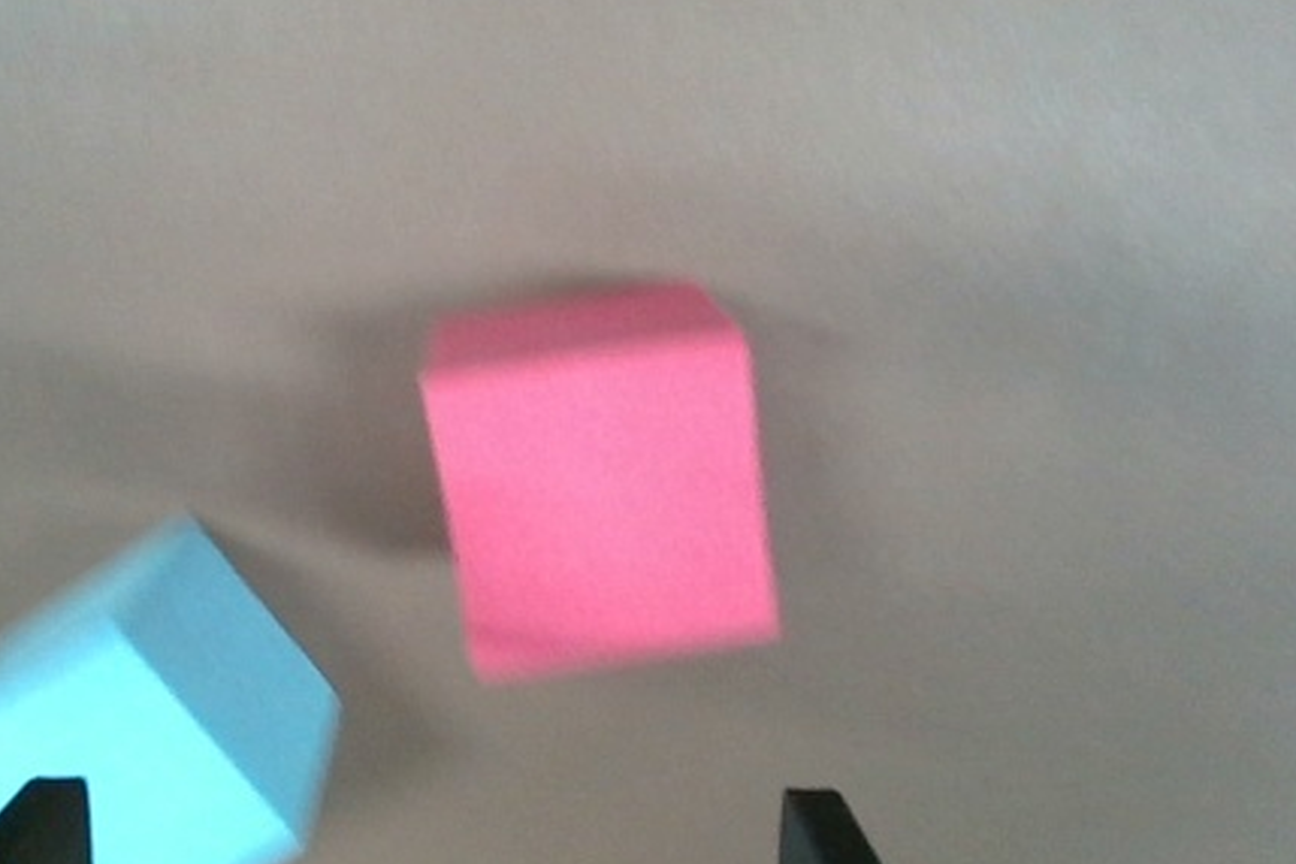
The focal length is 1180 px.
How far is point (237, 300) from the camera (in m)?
0.269
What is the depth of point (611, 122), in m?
0.259
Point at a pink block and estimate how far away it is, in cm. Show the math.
Position in the image: (593, 421)
Opposite edges: (445, 503), (756, 456)
Apparent span = √((756 − 445)² + (503 − 456)²) = 315 px
Real span ≈ 5.9 cm
Distance from the camera = focal length × real span / apparent span = 1180 × 5.9 / 315 = 22.1 cm
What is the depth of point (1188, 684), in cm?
29.5
